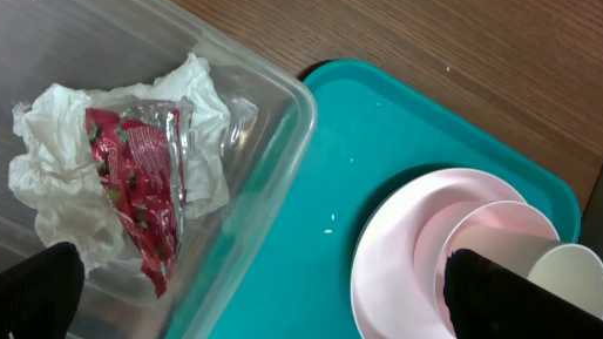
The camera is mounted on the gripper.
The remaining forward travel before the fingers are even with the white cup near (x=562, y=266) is 4.7 in.
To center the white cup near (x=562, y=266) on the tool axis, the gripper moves 8.0 in right and 4.9 in down.
